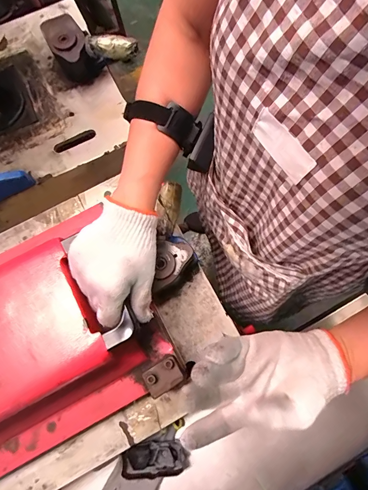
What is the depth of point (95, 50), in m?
0.56
